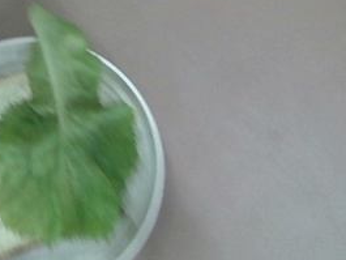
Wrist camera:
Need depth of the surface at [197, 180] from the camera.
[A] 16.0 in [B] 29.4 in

A

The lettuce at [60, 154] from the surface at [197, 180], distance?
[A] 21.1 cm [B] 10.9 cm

B

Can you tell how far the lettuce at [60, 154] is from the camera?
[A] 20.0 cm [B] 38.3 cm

B

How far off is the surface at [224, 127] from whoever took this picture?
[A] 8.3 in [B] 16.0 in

B

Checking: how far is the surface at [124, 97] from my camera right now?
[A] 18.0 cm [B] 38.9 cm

B

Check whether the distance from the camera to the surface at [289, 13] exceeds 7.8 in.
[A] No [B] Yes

B

